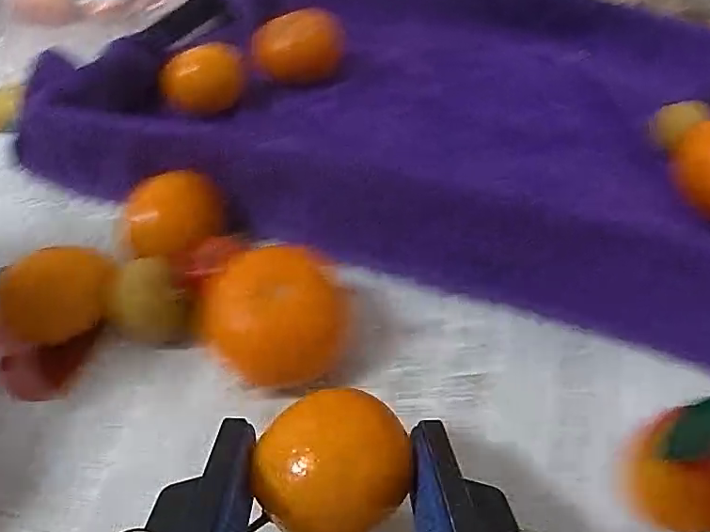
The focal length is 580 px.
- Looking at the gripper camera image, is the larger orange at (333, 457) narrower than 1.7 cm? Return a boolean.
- False
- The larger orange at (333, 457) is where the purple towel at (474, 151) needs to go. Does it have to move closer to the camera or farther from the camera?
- Closer
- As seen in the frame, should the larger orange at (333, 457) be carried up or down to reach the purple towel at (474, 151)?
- Up
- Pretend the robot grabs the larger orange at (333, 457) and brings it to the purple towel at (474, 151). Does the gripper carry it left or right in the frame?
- Right
